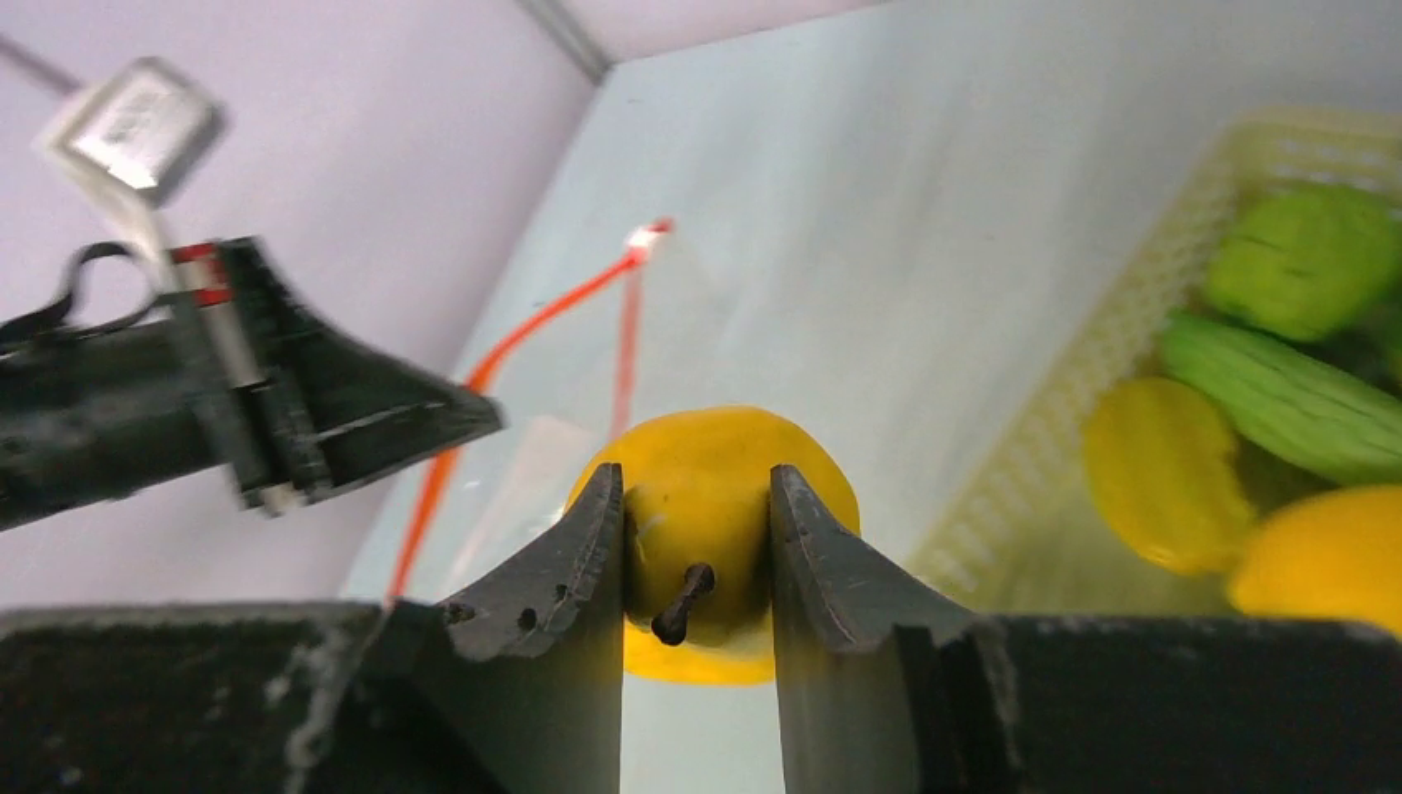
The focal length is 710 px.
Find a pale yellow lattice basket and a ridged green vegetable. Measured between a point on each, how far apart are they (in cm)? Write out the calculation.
Pale yellow lattice basket: pixel (1019, 553), depth ≈ 36.7 cm
Ridged green vegetable: pixel (1321, 420), depth ≈ 28.7 cm
Offset in the image plane ≈ 11.4 cm
Depth offset = 36.7 - 28.7 = 8.0 cm
Distance = sqrt(offset in the image plane^2 + depth offset^2) = sqrt(11.4^2 + 8.0^2) = 13.9 cm
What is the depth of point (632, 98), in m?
0.81
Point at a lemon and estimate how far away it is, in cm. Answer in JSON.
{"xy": [1321, 561], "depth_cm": 25.6}
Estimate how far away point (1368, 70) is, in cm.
38.0
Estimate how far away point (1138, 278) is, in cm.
31.7
